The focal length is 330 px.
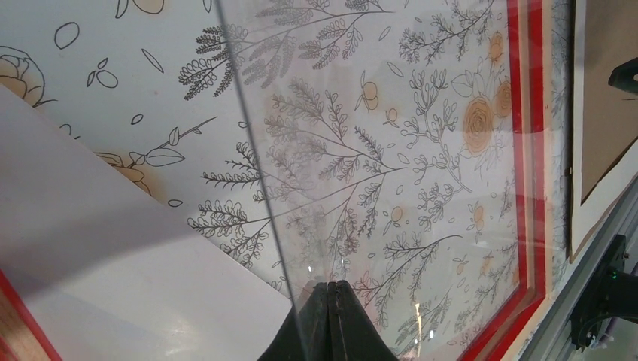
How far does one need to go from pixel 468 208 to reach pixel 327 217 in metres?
0.128

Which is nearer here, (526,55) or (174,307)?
(174,307)

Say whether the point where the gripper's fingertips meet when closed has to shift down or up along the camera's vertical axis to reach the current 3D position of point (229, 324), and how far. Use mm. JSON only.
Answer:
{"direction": "down", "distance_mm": 22}

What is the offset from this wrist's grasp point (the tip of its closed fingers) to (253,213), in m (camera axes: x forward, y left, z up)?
(0.035, 0.028, 0.021)

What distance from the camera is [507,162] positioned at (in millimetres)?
258

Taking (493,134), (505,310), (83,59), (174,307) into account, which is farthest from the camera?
(505,310)

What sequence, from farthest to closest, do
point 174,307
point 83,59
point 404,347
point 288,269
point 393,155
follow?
point 404,347 → point 393,155 → point 288,269 → point 174,307 → point 83,59

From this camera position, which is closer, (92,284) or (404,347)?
(92,284)

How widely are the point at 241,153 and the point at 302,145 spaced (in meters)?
0.028

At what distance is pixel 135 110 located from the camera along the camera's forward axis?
101 mm

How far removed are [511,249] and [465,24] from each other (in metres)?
0.195

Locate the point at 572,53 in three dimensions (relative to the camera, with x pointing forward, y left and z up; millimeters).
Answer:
(299, -234, 117)

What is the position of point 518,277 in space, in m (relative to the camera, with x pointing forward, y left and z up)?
(0.303, -0.186, -0.092)

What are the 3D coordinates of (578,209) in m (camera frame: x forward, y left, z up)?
(0.365, -0.292, -0.034)

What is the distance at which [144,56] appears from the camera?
10.1 cm

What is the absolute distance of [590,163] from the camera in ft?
1.239

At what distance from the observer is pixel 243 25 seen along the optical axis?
11.8 centimetres

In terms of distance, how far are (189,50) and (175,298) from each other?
0.282 ft

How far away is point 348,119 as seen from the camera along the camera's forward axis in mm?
154

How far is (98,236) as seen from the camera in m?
0.099

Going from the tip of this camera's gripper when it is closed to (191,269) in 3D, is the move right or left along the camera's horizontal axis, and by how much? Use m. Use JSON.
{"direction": "left", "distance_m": 0.048}

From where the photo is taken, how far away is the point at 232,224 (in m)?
0.126

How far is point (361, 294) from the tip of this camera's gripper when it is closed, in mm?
87

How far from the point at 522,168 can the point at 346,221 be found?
0.193 metres

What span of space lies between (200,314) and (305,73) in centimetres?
10.3

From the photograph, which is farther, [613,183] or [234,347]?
[613,183]

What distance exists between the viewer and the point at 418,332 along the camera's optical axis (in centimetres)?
21.3
